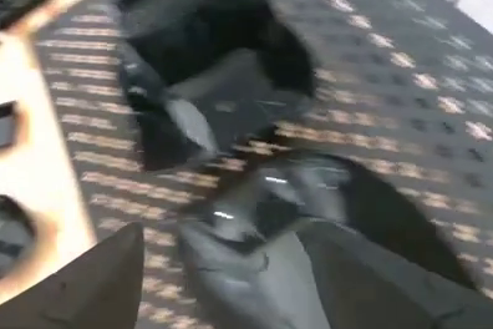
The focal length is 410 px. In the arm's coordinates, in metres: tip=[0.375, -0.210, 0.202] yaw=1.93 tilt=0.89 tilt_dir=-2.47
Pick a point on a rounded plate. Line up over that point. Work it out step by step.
Rounded plate: pixel (274, 282)
Spot straight below the gripper: (269, 276)
Error right in the image ~ 0.001 m
Error up in the image ~ -0.003 m
Image right, in the arm's axes = (cos(yaw), sin(yaw)) = (cos(1.93), sin(1.93)) = (-0.352, 0.936)
Image up, in the arm's axes = (-sin(yaw), cos(yaw)) = (-0.936, -0.352)
Move = error right * image right + error up * image up = 0.001 * (-0.352, 0.936) + (-0.003) * (-0.936, -0.352) = (0.002, 0.002) m
New position = tip + move = (0.375, -0.210) + (0.002, 0.002) = (0.377, -0.208) m
Distance to move = sqrt(0.002**2 + 0.002**2) = 0.003 m
Lined up to begin with (within 0.02 m)? 0.003 < 0.02, so yes
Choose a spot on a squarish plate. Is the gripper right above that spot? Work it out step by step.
Squarish plate: pixel (203, 35)
Spot straight below the gripper: (269, 276)
Error right in the image ~ -0.025 m
Error up in the image ~ 0.128 m
Image right, in the arm's axes = (cos(yaw), sin(yaw)) = (cos(1.93), sin(1.93)) = (-0.352, 0.936)
Image up, in the arm's axes = (-sin(yaw), cos(yaw)) = (-0.936, -0.352)
Move = error right * image right + error up * image up = -0.025 * (-0.352, 0.936) + 0.128 * (-0.936, -0.352) = (-0.111, -0.068) m
New position = tip + move = (0.375, -0.210) + (-0.111, -0.068) = (0.264, -0.278) m
Distance to move = sqrt((-0.111)**2 + (-0.068)**2) = 0.130 m
Lined up (within 0.02 m)? 0.130 >= 0.02, so no
